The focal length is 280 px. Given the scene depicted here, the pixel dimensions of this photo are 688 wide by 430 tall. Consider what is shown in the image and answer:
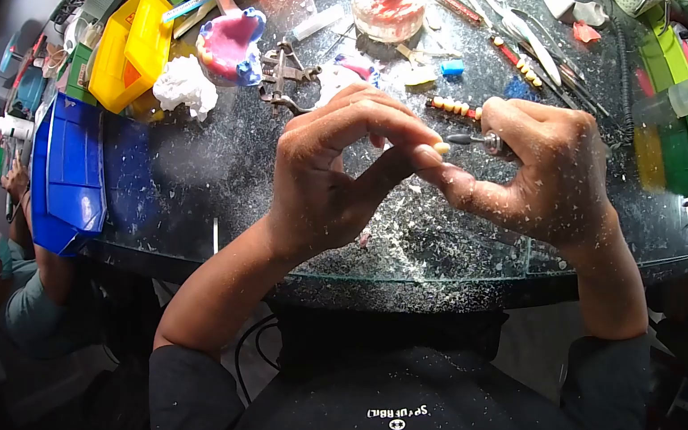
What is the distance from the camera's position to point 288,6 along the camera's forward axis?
260 mm

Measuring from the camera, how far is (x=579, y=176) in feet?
0.342

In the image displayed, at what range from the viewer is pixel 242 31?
0.158 m

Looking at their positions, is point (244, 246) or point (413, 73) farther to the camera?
point (413, 73)

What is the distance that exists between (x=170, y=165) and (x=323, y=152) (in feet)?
0.830

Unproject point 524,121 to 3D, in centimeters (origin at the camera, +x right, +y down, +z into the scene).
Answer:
(9.1, -4.9, 11.2)

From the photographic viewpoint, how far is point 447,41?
9.29 inches

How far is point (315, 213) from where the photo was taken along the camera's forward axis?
0.484 ft

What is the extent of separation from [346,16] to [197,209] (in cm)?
27.2

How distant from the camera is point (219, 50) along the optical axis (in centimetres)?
15.0

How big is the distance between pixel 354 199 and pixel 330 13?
0.247 metres

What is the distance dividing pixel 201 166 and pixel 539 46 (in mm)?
397

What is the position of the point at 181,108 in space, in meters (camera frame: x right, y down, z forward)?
(-0.206, -0.128, 0.279)

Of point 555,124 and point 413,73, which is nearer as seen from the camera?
point 555,124

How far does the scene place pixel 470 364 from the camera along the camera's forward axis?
0.247 meters

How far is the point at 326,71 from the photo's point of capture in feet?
0.779

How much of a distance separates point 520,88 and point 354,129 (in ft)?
0.739

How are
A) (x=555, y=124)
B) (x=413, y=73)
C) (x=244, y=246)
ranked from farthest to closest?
(x=413, y=73) → (x=244, y=246) → (x=555, y=124)

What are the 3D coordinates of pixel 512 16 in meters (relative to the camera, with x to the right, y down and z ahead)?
(0.185, -0.232, 0.209)

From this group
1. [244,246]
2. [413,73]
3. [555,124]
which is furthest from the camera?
[413,73]

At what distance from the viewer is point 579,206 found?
0.111 m

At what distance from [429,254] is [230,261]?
171 millimetres
